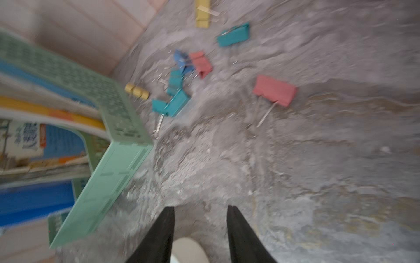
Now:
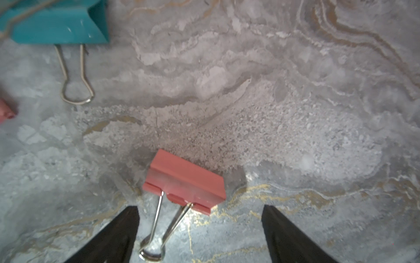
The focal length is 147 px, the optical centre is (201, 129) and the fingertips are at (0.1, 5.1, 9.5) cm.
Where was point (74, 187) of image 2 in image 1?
[223, 97]
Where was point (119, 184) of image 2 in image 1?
[241, 95]
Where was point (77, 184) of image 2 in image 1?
[224, 96]
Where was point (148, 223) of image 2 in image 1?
[251, 115]
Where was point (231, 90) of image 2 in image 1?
[306, 43]
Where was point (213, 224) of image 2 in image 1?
[290, 119]
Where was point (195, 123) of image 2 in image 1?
[283, 63]
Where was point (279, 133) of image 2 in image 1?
[342, 60]
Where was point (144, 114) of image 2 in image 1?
[257, 63]
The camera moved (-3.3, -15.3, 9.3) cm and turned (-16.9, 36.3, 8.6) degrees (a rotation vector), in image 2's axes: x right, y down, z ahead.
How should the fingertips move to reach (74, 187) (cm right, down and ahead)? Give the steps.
Match in image 1: (223, 97)
Lens distortion: small
With the camera's turn undone = (223, 97) rotated by (16.9, -36.3, -8.6) degrees = (108, 41)
Parallax in y = 41 - 187 = -146 px
Pixels from centre = 41 - 129 = -88 px
Depth = (focal length · move down - pixels from centre · move ahead) / parallax = (147 · (-15.3) - (-88) · 9.3) / (-146) = (-2249.1 - (-818.4)) / (-146) = -1430.7 / (-146) = 9.8 cm
Right of the camera ≈ -8.5 cm
Down from the camera ≈ 3.6 cm
Offset = (right, down, depth) - fingertips = (-8.5, 3.6, 9.8) - (0.1, 5.1, 9.5) = (-8.6, -1.5, 0.3) cm
Between the fingers? no
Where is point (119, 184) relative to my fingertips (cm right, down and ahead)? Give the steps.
Match in image 1: (241, 95)
Lens distortion: small
With the camera's turn undone = (241, 95) rotated by (16.9, -36.3, -8.6) degrees = (132, 41)
Parallax in y = 41 - 184 = -143 px
Pixels from centre = 41 - 129 = -88 px
Depth = (focal length · move down - pixels from centre · move ahead) / parallax = (147 · (-15.3) - (-88) · 9.3) / (-143) = (-2249.1 - (-818.4)) / (-143) = -1430.7 / (-143) = 10.0 cm
Right of the camera ≈ -5.6 cm
Down from the camera ≈ 3.5 cm
Offset = (right, down, depth) - fingertips = (-5.6, 3.5, 10.0) - (0.1, 5.1, 9.5) = (-5.7, -1.6, 0.5) cm
Between the fingers? no
